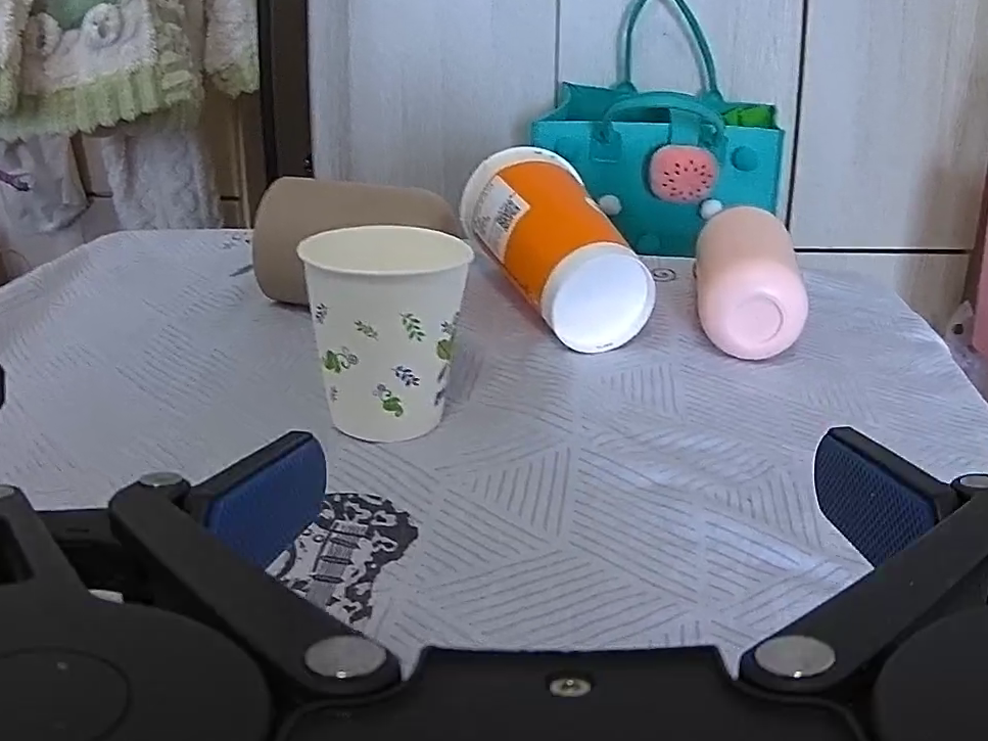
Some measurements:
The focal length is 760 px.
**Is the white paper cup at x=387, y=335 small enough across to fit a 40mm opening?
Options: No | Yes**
No

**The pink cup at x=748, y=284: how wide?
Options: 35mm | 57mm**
57mm

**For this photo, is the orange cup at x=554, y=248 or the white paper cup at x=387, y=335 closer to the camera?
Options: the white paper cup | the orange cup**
the white paper cup

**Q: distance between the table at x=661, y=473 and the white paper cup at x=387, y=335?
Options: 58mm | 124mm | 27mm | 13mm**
124mm

